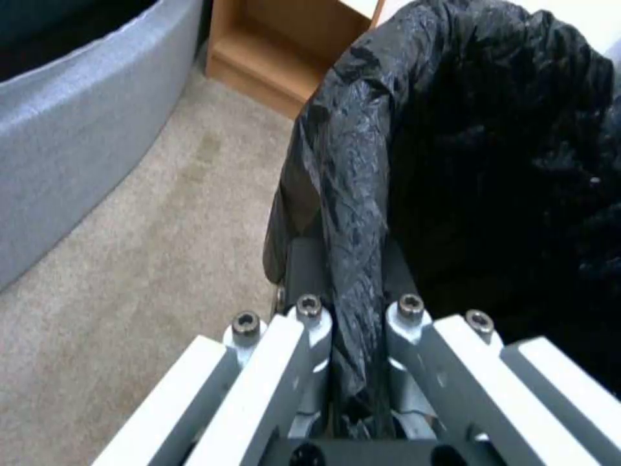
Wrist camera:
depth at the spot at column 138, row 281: 49.1 cm
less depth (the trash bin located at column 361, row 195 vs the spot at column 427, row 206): The trash bin located at column 361, row 195
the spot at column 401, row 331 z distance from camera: 8.6 cm
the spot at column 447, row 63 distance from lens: 15.8 cm
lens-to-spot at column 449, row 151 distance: 19.3 cm
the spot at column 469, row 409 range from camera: 6.7 cm
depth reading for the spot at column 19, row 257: 41.5 cm
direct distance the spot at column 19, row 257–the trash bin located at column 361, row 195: 51.0 cm
